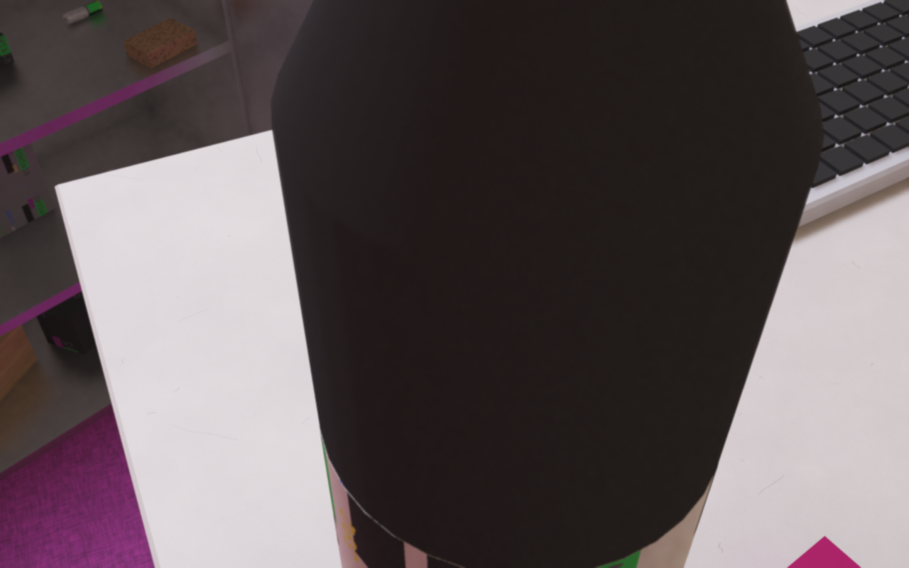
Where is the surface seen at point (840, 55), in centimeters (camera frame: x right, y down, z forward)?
(22.5, -13.3, 56.5)

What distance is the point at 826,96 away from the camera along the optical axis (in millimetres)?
535

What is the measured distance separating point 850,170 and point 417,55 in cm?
42.3

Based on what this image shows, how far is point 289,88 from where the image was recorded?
14.6 centimetres

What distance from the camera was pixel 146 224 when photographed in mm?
485

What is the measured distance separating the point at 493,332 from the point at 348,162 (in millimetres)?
31

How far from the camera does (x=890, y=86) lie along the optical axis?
1.779ft

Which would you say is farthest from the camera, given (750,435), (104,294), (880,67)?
(880,67)

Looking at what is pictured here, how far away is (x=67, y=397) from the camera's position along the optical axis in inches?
56.12

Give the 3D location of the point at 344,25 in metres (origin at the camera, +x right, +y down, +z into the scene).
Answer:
(-0.015, -0.035, 0.132)

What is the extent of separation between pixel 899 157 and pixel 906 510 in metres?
0.21

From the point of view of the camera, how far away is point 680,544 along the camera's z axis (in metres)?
0.20

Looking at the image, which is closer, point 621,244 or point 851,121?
point 621,244

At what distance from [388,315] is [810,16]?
572 millimetres

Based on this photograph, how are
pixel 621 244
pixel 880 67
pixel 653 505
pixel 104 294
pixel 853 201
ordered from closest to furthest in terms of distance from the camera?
pixel 621 244 → pixel 653 505 → pixel 104 294 → pixel 853 201 → pixel 880 67

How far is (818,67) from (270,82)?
0.83 meters

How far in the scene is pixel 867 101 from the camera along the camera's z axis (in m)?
0.53

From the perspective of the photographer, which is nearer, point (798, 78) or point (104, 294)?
point (798, 78)

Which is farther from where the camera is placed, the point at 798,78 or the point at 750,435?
the point at 750,435

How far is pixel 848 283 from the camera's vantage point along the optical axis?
45.6 centimetres

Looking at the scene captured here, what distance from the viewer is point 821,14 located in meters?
0.63

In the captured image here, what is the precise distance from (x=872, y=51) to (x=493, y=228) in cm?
52.0

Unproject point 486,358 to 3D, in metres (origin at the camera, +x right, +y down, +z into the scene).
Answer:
(0.005, 0.011, 0.139)
